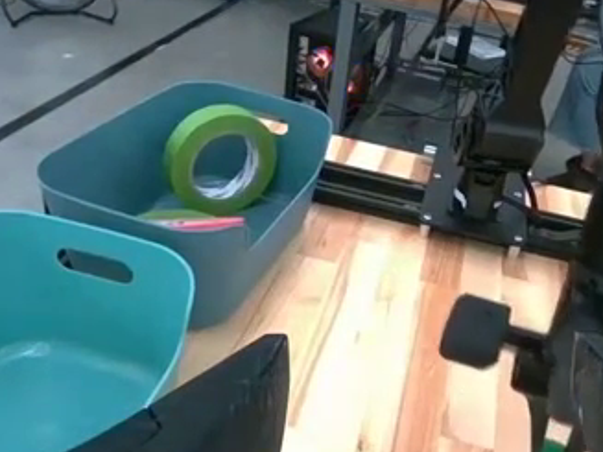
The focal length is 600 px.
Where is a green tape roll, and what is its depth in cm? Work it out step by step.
Position in the image: (222, 120)
Opposite edges: (165, 160), (275, 160)
Span in the image = 275 - 165 = 110 px
Actual span ~ 12.0 cm
Distance from the camera = focal length * actual span / span in the image = 600 * 12.0 / 110 = 65.5 cm
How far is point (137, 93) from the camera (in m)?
2.75
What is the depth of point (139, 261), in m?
0.42
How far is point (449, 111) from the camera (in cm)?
265.8
